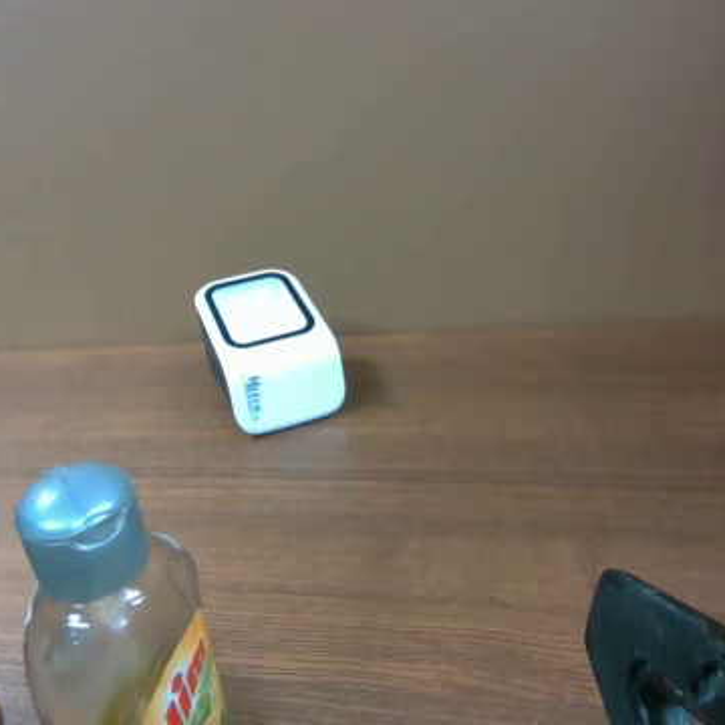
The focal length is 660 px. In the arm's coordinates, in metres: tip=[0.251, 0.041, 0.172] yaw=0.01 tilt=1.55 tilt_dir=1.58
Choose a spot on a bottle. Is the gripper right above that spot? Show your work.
Bottle: at (121, 667)
Going straight down, the gripper lands: below the image
Gap right in the image ≈ -0.050 m
Gap up in the image ≈ 0.052 m
Image right, in the arm's axes = (cos(yaw), sin(yaw)) = (cos(0.01), sin(0.01)) = (1.000, 0.010)
Image up, in the arm's axes = (-sin(yaw), cos(yaw)) = (-0.010, 1.000)
Move = gap right × image right + gap up × image up = -0.050 × (1.000, 0.010) + 0.052 × (-0.010, 1.000) = (-0.051, 0.051) m
New position = tip + move = (0.251, 0.041) + (-0.051, 0.051) = (0.200, 0.092) m
Distance to move = √((-0.051)² + 0.051²) = 0.072 m
Lined up (within 0.02 m)? 0.072 ≥ 0.02, so no
